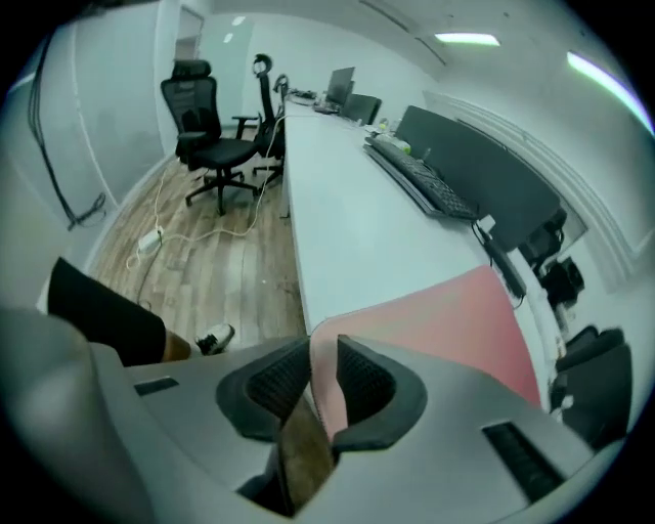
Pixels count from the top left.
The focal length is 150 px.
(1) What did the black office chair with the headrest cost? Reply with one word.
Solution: Unknown
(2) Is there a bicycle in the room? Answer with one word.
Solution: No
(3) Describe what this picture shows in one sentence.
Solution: A wide-angle view from a gripper holding something pink and flexible beside a long white desk with keyboards and monitors, with black office chairs on a wood-look floor.
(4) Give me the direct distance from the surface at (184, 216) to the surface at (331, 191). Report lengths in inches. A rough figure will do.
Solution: ~57 inches.
